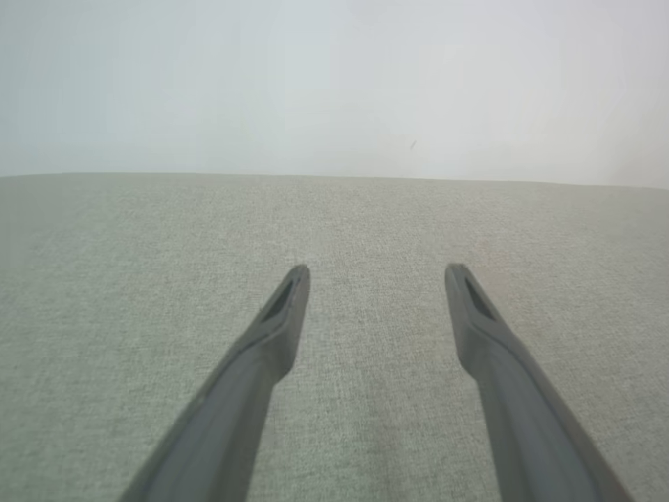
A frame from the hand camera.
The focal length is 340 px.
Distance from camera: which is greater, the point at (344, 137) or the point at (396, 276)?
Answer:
the point at (344, 137)
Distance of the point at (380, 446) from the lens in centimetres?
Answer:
14.5 cm
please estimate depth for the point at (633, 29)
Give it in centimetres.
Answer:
49.8 cm
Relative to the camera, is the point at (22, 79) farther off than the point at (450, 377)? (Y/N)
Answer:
Y
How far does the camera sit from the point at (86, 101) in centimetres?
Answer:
48.8 cm
